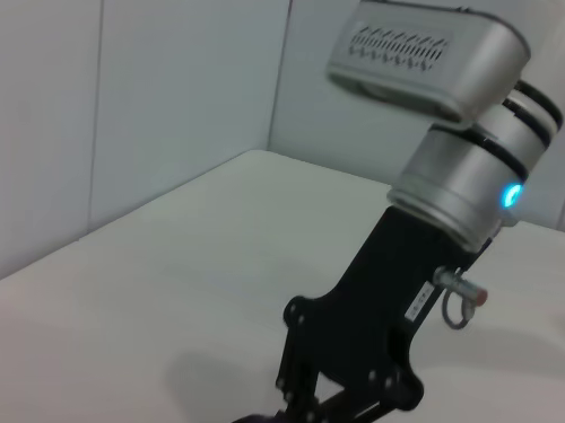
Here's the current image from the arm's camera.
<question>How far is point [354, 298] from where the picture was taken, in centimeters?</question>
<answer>Around 35.5 centimeters.</answer>
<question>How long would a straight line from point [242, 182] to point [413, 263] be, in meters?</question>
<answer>Around 0.496 meters.</answer>
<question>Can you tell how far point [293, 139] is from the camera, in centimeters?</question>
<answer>Around 95.7 centimeters.</answer>
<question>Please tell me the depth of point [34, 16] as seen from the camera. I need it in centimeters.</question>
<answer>Around 48.1 centimeters.</answer>
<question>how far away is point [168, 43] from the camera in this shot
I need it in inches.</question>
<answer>Around 25.7 inches.</answer>
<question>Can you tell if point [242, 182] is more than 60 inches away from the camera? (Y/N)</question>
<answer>N.</answer>
